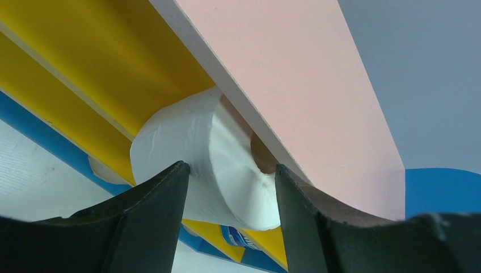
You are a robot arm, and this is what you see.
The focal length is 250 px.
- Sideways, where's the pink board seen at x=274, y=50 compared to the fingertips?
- 2.6 centimeters to the right.
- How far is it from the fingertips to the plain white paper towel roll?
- About 2.9 centimeters.
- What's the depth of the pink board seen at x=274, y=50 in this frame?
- About 14.6 centimeters.
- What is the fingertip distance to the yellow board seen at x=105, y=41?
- About 15.3 centimeters.
